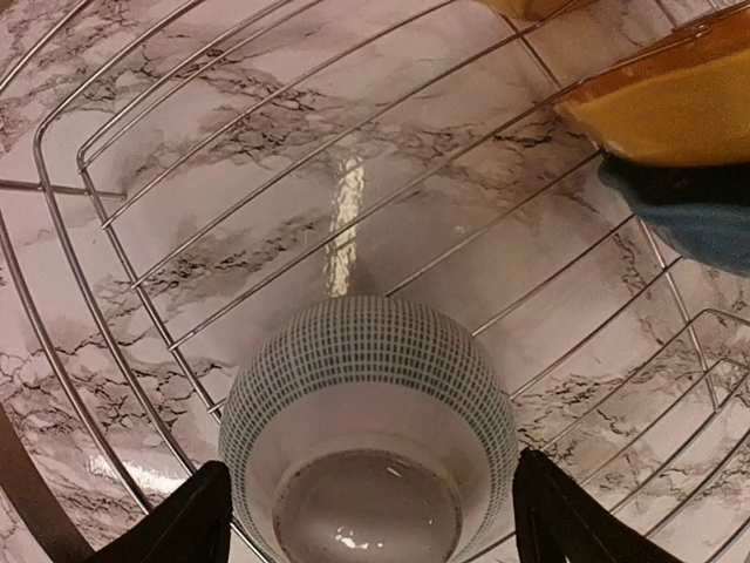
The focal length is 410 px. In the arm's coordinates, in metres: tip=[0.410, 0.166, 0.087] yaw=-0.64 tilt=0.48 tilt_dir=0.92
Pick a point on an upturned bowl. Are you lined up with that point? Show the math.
Upturned bowl: at (369, 388)
Going straight down, the gripper lands at: (369, 484)
Error right in the image ≈ 0.000 m
Error up in the image ≈ 0.025 m
Image right, in the arm's axes = (cos(yaw), sin(yaw)) = (cos(-0.64), sin(-0.64)) = (0.802, -0.597)
Image up, in the arm's axes = (-sin(yaw), cos(yaw)) = (0.597, 0.802)
Move = error right × image right + error up × image up = 0.000 × (0.802, -0.597) + 0.025 × (0.597, 0.802) = (0.015, 0.020) m
Target = tip + move = (0.410, 0.166) + (0.015, 0.020) = (0.425, 0.186) m
Length of the move = √(0.015² + 0.020²) = 0.025 m
Lined up (within 0.02 m)? 0.025 ≥ 0.02, so no
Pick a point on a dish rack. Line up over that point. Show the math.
Dish rack: at (70, 188)
Going straight down, the gripper lands at: (369, 484)
Error right in the image ≈ -0.156 m
Error up in the image ≈ 0.104 m
Image right, in the arm's axes = (cos(yaw), sin(yaw)) = (cos(-0.64), sin(-0.64)) = (0.802, -0.597)
Image up, in the arm's axes = (-sin(yaw), cos(yaw)) = (0.597, 0.802)
Move = error right × image right + error up × image up = -0.156 × (0.802, -0.597) + 0.104 × (0.597, 0.802) = (-0.063, 0.177) m
Target = tip + move = (0.410, 0.166) + (-0.063, 0.177) = (0.347, 0.343) m
Length of the move = √((-0.063)² + 0.177²) = 0.188 m
Lined up before the move (within 0.02 m)? 0.188 ≥ 0.02, so no
